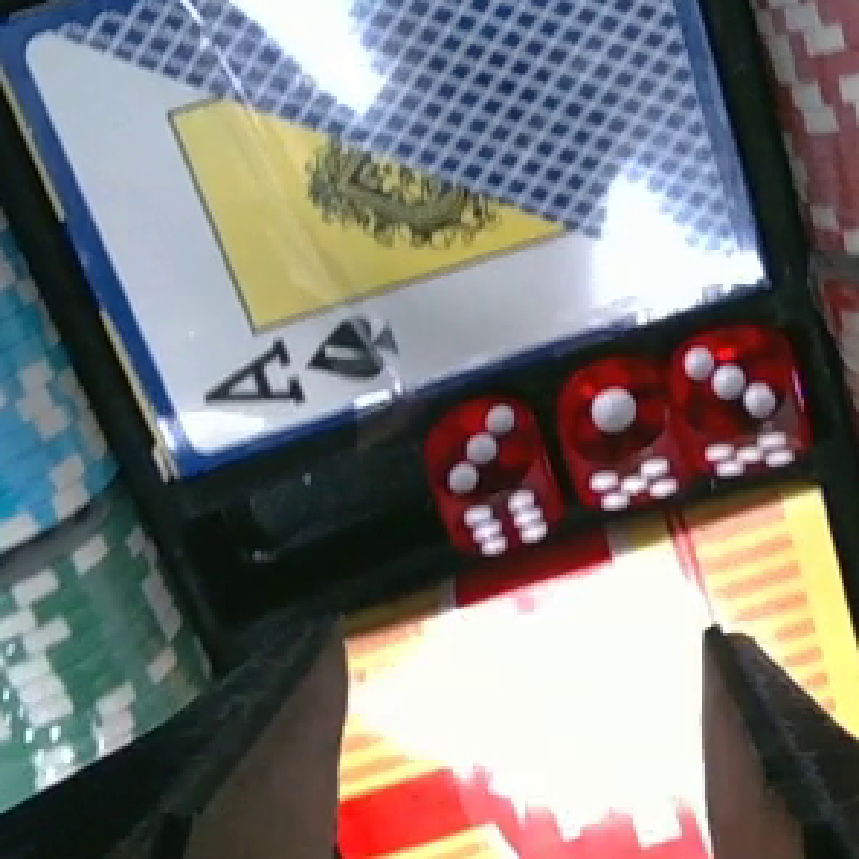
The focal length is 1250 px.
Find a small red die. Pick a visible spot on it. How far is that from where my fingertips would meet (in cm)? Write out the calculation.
Where the fingertips would meet: at (520, 651), depth ≈ 14.8 cm
Small red die: at (735, 375), depth ≈ 18.0 cm
Ahead = object depth - fingertip depth = 18.0 - 14.8 = 3.2 cm
Right of the fingertips ≈ 2.9 cm
Down from the fingertips ≈ -3.4 cm
Total distance = √(ahead² + right² + down²) = √(3.2² + 2.9² + (-3.4)²) = 5.5 cm
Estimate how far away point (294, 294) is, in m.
0.17
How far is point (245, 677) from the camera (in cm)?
12.2
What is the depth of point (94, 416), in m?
0.18
